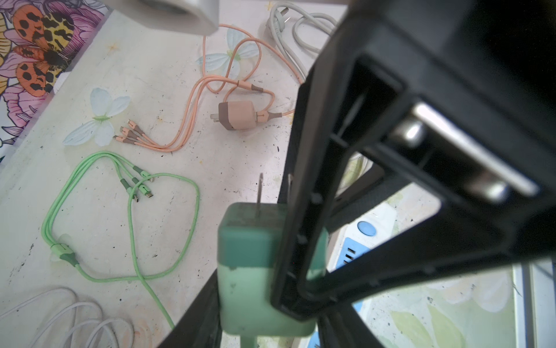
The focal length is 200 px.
- Quick sanity check: is the pink-brown plug at <239, 116> closer than 10 cm to the end effector tips?
1. Yes 2. No
- 2.
- Horizontal and vertical move so the jaws point at the green plug at <250, 250>?
1. left by 0.8 cm, then down by 3.2 cm 2. left by 0.8 cm, then up by 3.2 cm
- 2.
